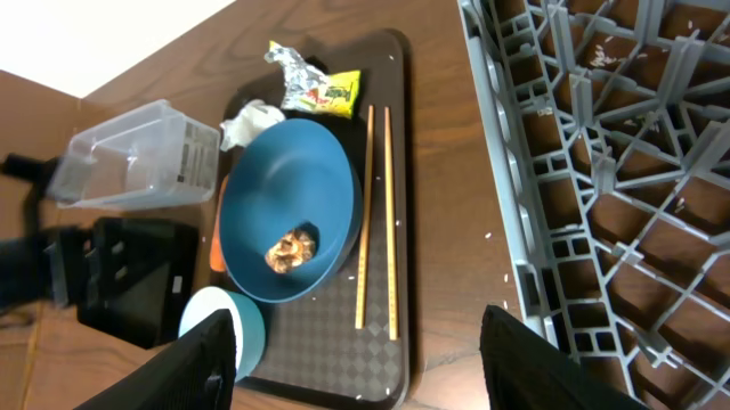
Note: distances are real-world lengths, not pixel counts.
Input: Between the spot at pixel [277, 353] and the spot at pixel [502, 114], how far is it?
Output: About 13.8 in, straight-line.
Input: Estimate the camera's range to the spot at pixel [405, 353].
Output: The camera is 13.3 in from the spot at pixel [405, 353].
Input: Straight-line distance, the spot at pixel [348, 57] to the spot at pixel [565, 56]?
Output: Best guess: 9.9 in.
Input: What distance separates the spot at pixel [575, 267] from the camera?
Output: 11.0 in or so.
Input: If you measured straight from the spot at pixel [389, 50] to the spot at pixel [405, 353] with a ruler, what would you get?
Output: Close to 12.7 in.
